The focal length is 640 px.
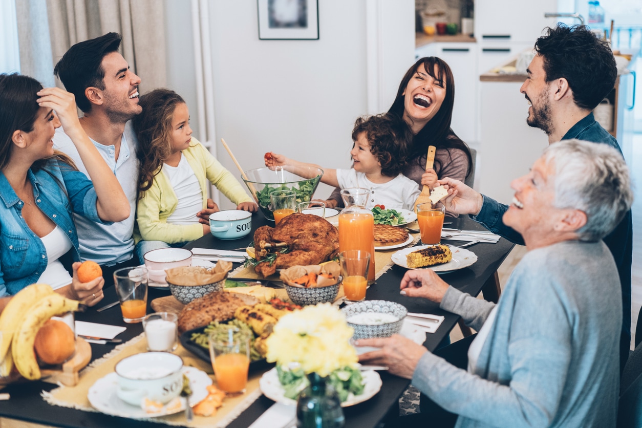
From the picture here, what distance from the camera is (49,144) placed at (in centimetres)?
197

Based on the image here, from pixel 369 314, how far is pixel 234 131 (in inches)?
117

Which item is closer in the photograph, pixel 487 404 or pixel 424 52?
pixel 487 404

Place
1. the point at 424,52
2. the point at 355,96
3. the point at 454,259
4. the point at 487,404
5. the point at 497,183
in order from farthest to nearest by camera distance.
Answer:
the point at 424,52 → the point at 497,183 → the point at 355,96 → the point at 454,259 → the point at 487,404

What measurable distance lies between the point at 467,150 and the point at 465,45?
172 inches

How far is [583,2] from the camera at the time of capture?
757cm

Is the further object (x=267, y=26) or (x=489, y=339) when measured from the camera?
(x=267, y=26)

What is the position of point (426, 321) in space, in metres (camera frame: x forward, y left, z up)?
(1.53, -0.25, -0.26)

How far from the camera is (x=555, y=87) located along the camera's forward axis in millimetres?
2117

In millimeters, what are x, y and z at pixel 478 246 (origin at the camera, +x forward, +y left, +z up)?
(2109, -525, -108)

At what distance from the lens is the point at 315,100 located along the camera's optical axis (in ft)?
13.3

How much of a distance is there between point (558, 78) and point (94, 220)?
1702 mm

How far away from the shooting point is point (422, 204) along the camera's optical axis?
205 cm

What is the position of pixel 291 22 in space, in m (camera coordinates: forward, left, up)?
(3.97, 0.18, 1.20)

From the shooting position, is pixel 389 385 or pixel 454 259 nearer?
pixel 389 385

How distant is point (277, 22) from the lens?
157 inches

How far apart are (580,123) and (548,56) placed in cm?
26

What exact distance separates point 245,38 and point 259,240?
8.27 ft

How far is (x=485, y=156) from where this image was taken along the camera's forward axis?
5078 mm

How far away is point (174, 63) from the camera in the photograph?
3986 millimetres

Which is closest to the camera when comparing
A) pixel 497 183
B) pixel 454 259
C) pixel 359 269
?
pixel 359 269

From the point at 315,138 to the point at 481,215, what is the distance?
6.85 ft

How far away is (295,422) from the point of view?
3.70ft
